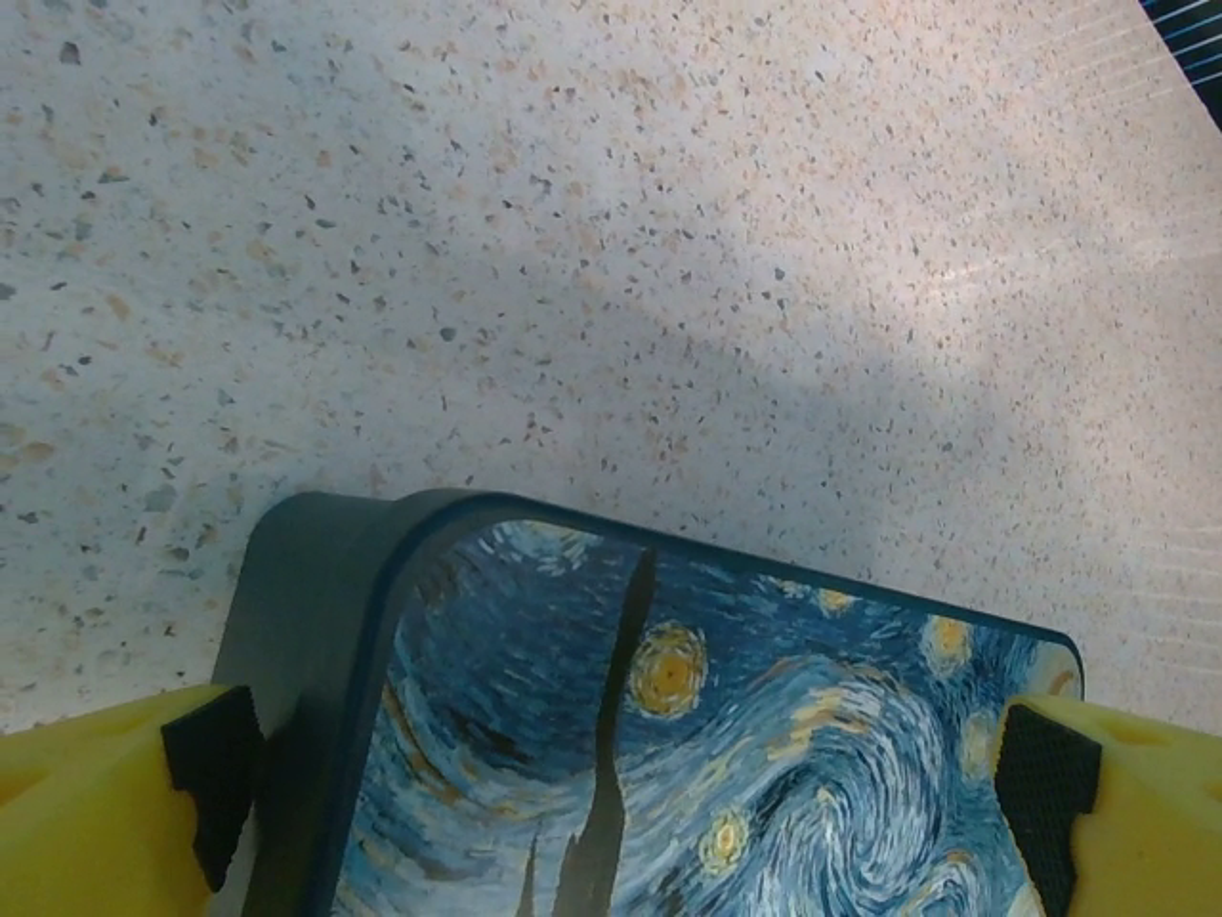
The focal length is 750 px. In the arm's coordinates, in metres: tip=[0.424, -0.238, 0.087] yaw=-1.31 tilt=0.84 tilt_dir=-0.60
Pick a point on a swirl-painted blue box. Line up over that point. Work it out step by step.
Swirl-painted blue box: pixel (531, 707)
Going straight down, the gripper lands at: (621, 730)
Offset right in the picture ≈ -0.014 m
Offset up in the picture ≈ 0.006 m
Picture right, in the arm's axes = (cos(yaw), sin(yaw)) = (cos(-1.31), sin(-1.31)) = (0.258, -0.966)
Picture up, in the arm's axes = (-sin(yaw), cos(yaw)) = (0.966, 0.258)
Move = offset right × picture right + offset up × picture up = -0.014 × (0.258, -0.966) + 0.006 × (0.966, 0.258) = (0.002, 0.015) m
Goal = tip + move = (0.424, -0.238) + (0.002, 0.015) = (0.426, -0.223) m
Distance to move = √(0.002² + 0.015²) = 0.015 m
Lined up already (within 0.02 m)? 0.015 < 0.02, so yes
